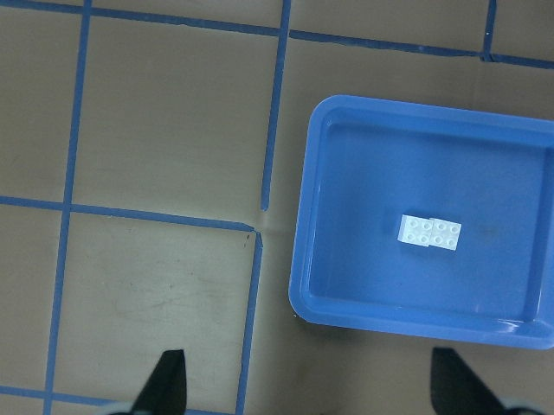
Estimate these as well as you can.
Input: Estimate depth: point (391, 397). Measure in cm. Return JSON.
Output: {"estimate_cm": 49.8}
Input: Judging from the image, how far is point (505, 289) from point (245, 383)? Measure in cm. Return JSON.
Output: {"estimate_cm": 34.0}
Input: Can you tell if point (195, 211) is more than 68 cm away from the camera? Return JSON.
Output: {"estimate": false}
Input: Camera-to-point (450, 209) range? Measure in cm. Return JSON.
Output: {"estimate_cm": 48.8}
Input: how about point (505, 289), is it farther than 110 cm from the camera
Return JSON.
Output: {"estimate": false}
Input: Estimate depth: point (246, 104). Measure in cm. Return JSON.
Output: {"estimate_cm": 48.8}
Input: How far is point (505, 42) from where the picture was taken? Measure in cm. Return JSON.
Output: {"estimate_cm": 48.3}
Input: How far does point (245, 383) lie from the point of view of this shot? Measure in cm. Return JSON.
Output: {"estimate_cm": 49.9}
